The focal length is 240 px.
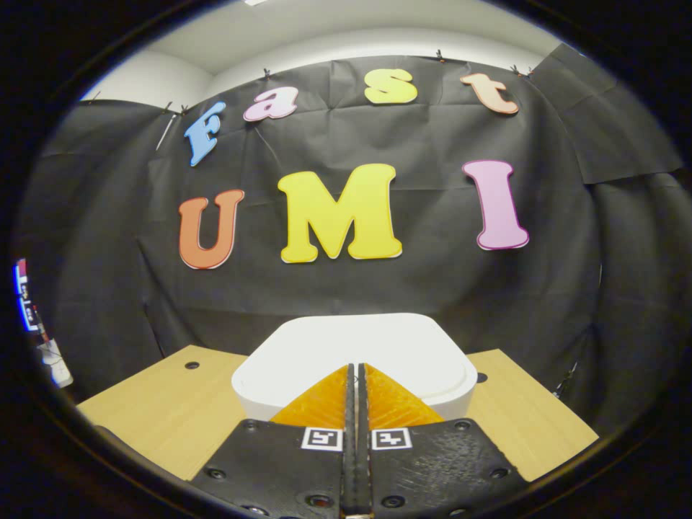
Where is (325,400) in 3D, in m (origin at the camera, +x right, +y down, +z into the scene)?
(-0.012, 0.085, 0.101)

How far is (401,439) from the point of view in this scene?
0.057 metres

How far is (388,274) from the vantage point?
1.992 feet

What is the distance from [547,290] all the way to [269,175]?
0.974 metres

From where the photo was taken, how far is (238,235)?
2.221 ft

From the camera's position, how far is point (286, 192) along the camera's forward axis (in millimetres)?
649

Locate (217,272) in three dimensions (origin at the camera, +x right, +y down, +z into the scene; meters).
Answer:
(-0.428, 0.044, 0.677)

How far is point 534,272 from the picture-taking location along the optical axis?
511mm

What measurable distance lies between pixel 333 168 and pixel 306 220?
0.193m

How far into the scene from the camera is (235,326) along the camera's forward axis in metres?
0.674

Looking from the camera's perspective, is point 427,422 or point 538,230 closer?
point 427,422

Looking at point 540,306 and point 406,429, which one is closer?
point 406,429

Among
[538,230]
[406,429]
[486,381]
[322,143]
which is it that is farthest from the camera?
[322,143]

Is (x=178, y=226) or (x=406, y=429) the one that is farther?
(x=178, y=226)

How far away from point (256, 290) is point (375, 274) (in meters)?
0.366

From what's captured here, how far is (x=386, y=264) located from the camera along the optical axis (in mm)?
608

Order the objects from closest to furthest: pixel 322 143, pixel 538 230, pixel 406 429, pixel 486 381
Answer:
pixel 406 429, pixel 486 381, pixel 538 230, pixel 322 143

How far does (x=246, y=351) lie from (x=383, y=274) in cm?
54.7

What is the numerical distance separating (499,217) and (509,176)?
15.4 cm

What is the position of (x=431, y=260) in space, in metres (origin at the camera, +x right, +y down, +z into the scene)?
(0.225, 0.002, 0.577)

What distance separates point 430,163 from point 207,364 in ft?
3.262

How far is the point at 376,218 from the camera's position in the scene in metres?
0.606

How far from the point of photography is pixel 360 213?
2.009 ft
